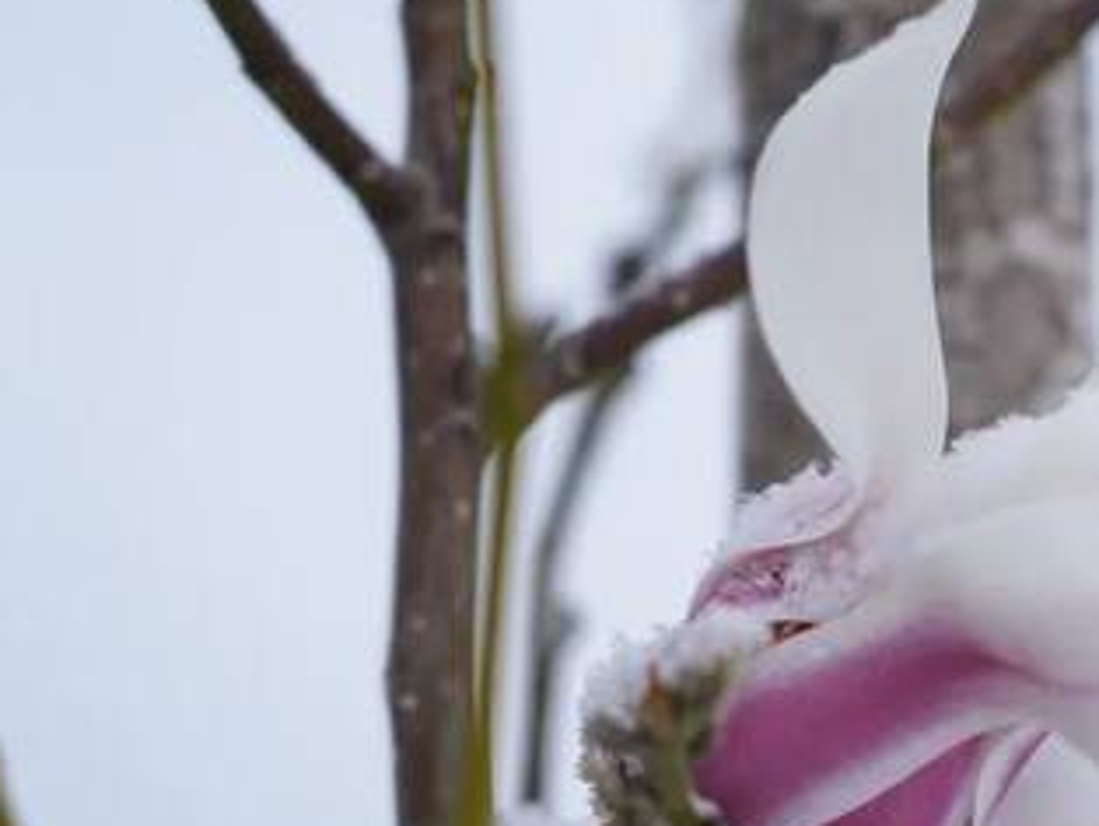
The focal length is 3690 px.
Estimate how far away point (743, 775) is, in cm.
41.7
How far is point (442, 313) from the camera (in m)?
0.541
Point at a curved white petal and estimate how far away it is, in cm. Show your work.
Pixel: (859, 250)
Edges: (859, 484), (873, 47)
Apparent size = sqrt((873 - 859)^2 + (484 - 47)^2) = 437 px
True size ≈ 5.0 cm
Distance = focal length * true size / apparent size = 3690 * 5.0 / 437 = 42.2 cm
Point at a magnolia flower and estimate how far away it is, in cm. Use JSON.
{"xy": [1037, 540], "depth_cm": 39.1}
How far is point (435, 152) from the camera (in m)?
0.552
